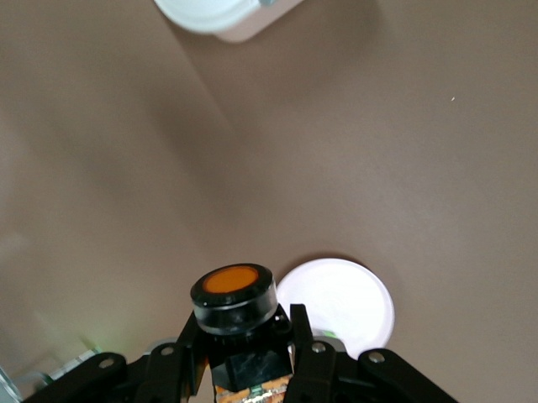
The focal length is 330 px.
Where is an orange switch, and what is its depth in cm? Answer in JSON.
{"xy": [234, 296], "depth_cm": 12.2}
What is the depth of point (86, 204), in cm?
53.0
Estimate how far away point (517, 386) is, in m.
0.504
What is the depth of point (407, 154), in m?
0.462
